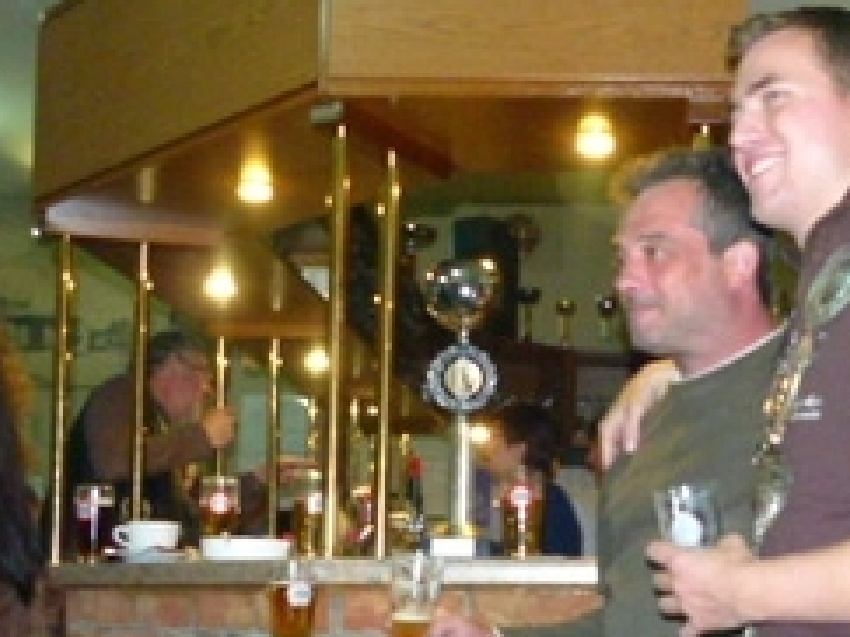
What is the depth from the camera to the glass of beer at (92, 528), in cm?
297.0
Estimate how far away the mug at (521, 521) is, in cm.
236.0
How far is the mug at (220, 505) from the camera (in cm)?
258.0
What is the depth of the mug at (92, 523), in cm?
297.0
